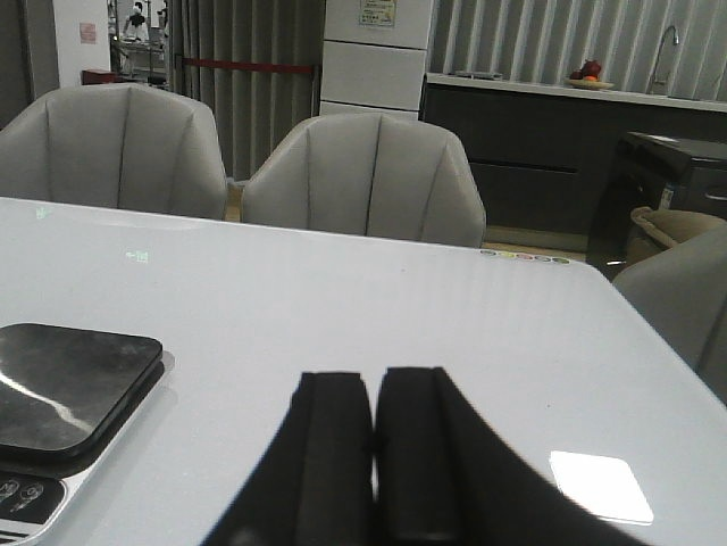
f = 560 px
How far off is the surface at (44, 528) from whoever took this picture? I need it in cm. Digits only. 29.3
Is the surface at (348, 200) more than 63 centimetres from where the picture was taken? Yes
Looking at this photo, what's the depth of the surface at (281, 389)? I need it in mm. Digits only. 476
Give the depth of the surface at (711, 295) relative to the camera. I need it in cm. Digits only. 74.2
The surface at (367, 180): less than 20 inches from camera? No
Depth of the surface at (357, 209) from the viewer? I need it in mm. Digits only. 1186
